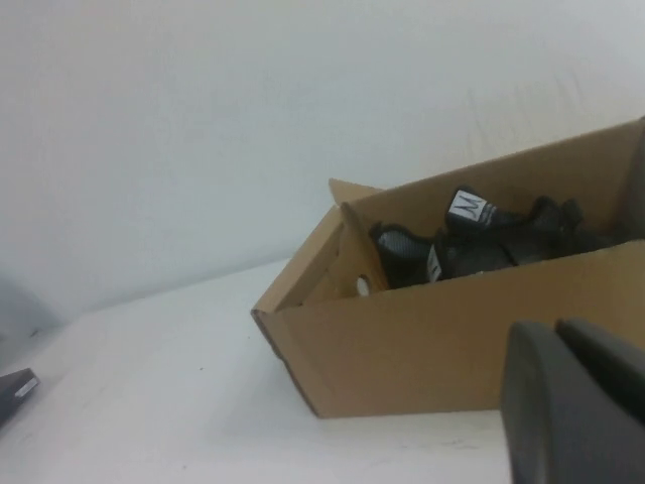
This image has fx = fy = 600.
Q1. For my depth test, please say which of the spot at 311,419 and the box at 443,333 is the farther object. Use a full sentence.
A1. From the camera's viewpoint, the farther of the spot at 311,419 and the box at 443,333 is the spot at 311,419.

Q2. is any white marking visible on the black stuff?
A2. yes, there is

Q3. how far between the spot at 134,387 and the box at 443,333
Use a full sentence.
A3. The distance from the spot at 134,387 to the box at 443,333 is 530 mm.

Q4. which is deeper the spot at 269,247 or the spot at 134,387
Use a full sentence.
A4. As for the spot at 269,247 and the spot at 134,387, the farther away is the spot at 269,247.

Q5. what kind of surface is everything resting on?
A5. it's a plain, smooth white surface.

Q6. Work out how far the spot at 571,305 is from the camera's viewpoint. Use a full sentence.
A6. The spot at 571,305 has a depth from the camera of 392 mm.

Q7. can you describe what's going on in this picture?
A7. an open brown cardboard container with a bunch of black items inside sits on a pale surface in front of a plain light wall. part of a dark object pokes in at the left edge, and blurry dark gripper fingers show at the lower right.

